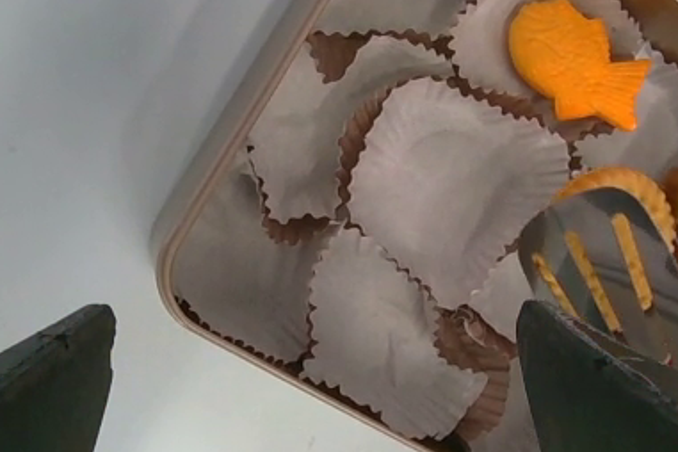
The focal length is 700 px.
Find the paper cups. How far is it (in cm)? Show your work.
Position in the image: (451, 169)
Opposite edges: (386, 251), (498, 112)
Apparent size = √((498 − 386)² + (251 − 112)²) = 179 px
True size ≈ 7.0 cm
Depth = focal length × true size ÷ apparent size = 700 × 7.0 ÷ 179 = 27.4 cm
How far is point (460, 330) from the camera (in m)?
0.282
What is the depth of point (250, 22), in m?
0.258
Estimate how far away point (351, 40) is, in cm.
24.3
